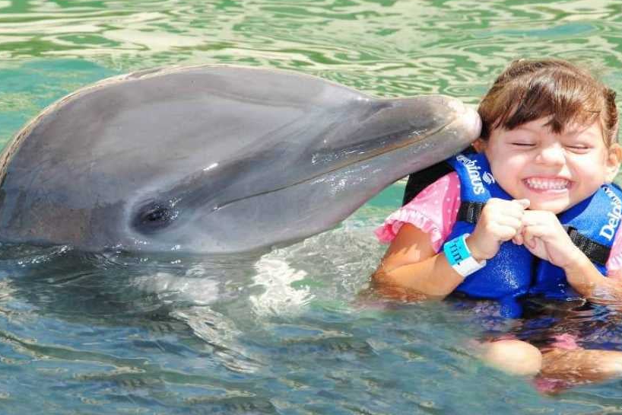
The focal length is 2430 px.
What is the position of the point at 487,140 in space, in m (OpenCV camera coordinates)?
(0.91, -0.35, 12.62)

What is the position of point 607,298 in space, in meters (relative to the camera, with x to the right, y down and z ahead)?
(1.45, 0.44, 11.87)

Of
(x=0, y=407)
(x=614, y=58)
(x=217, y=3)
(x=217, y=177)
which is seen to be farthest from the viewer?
(x=217, y=3)

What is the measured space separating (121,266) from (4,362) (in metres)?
1.57

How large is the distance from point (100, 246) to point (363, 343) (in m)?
1.68

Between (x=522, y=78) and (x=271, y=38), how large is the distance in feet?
40.5

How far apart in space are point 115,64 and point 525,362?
41.9 ft

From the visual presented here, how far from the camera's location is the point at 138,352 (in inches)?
412

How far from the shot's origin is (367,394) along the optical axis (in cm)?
971

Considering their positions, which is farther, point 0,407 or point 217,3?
point 217,3

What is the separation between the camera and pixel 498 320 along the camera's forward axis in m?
11.6

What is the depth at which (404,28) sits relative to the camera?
987 inches

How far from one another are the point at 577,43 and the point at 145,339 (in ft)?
43.4

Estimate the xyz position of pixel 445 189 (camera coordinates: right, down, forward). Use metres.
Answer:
(0.69, -0.09, 12.52)

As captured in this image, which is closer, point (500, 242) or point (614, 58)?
point (500, 242)

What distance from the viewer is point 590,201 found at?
495 inches

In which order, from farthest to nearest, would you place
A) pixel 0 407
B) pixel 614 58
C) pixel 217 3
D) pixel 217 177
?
pixel 217 3
pixel 614 58
pixel 217 177
pixel 0 407

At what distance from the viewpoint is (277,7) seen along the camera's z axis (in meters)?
26.5

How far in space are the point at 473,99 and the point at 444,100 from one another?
9305mm

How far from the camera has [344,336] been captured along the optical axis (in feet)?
35.9

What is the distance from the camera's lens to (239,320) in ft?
37.0

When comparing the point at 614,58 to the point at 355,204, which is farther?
the point at 614,58

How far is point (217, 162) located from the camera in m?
11.4
